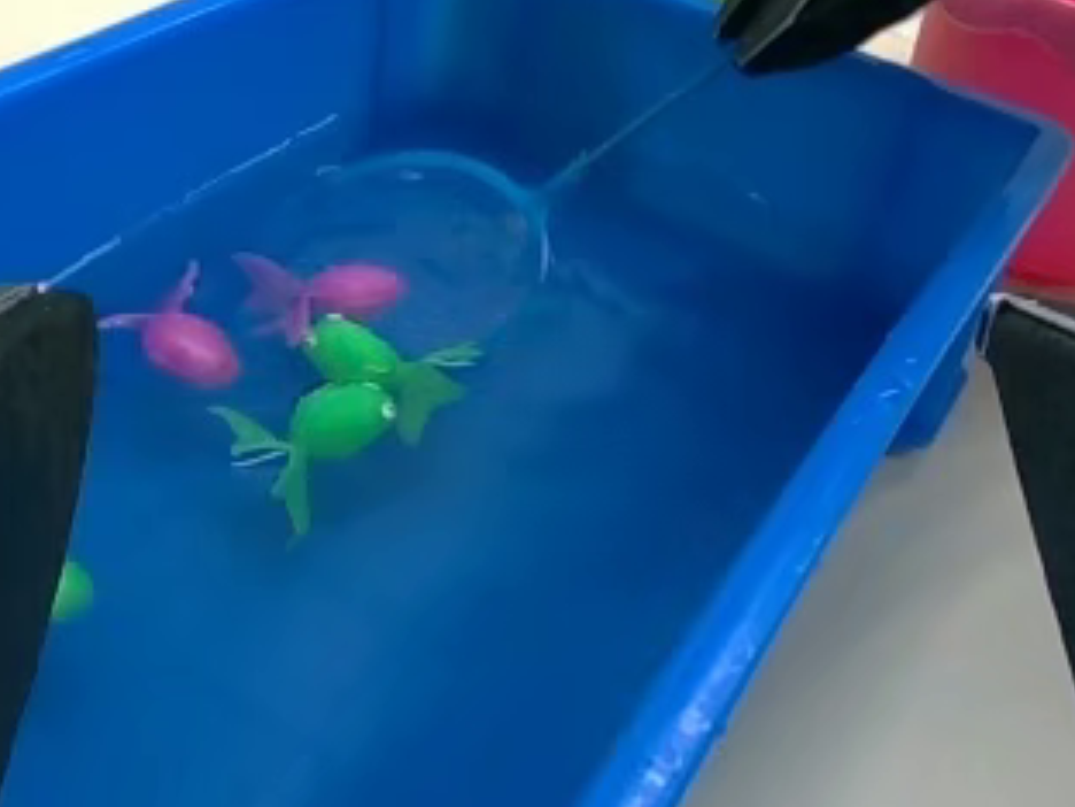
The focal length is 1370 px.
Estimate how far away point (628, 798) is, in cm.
16.6
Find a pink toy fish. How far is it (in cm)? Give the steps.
Pixel: (349, 291)
Edge pixels: (253, 296), (387, 308)
Span in the image = sqrt((387 - 253)^2 + (308 - 296)^2) = 135 px
Actual span: about 3.5 cm
Depth = focal length * actual span / span in the image = 1370 * 3.5 / 135 = 35.5 cm
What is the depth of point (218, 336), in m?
0.335
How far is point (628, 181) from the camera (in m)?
0.408
